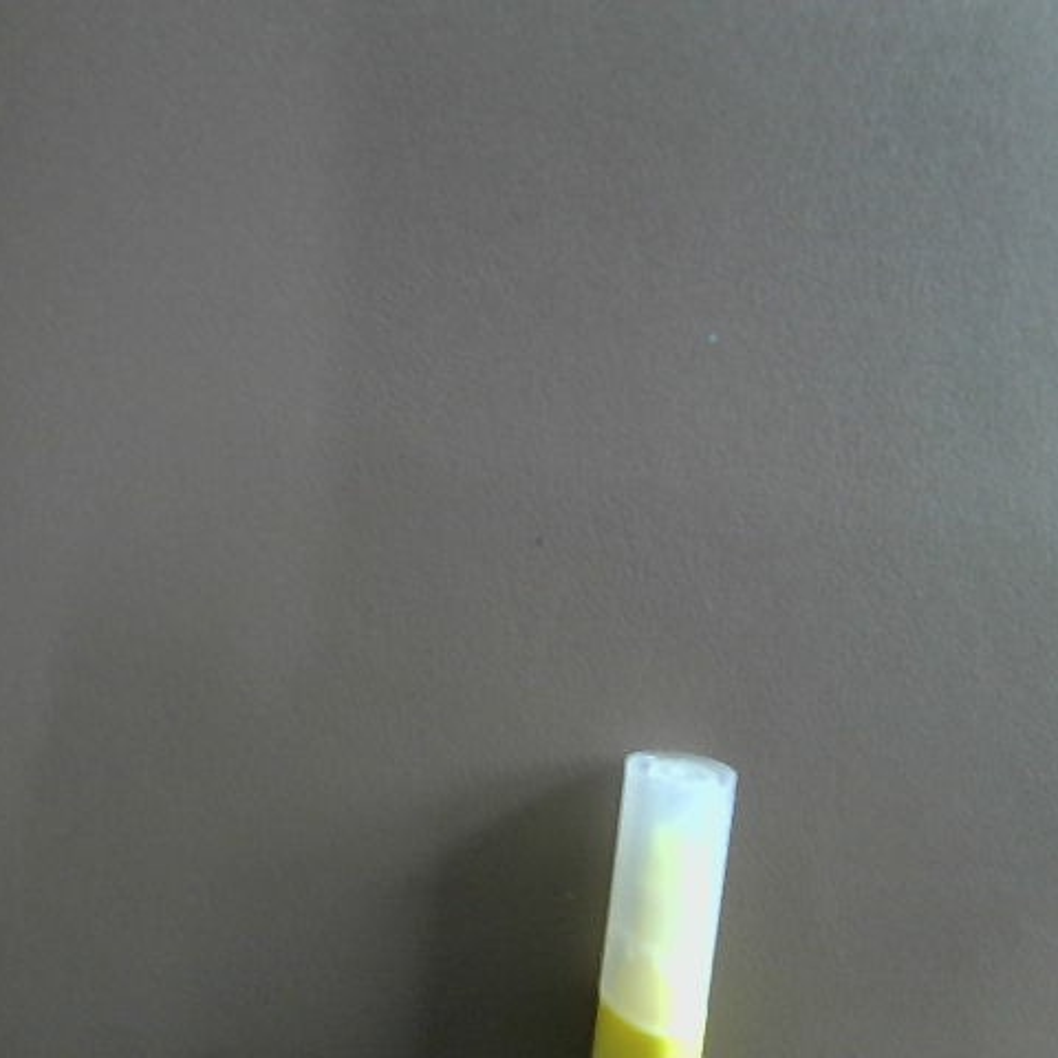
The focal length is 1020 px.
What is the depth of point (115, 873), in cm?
15.0
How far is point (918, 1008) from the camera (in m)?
0.156
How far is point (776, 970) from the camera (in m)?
0.155
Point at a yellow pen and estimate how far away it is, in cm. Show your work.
Location: (675, 810)
Edge pixels: (610, 902), (720, 915)
Apparent size = sqrt((720 - 610)^2 + (915 - 902)^2) = 111 px
True size: about 1.6 cm
Distance = focal length * true size / apparent size = 1020 * 1.6 / 111 = 14.7 cm
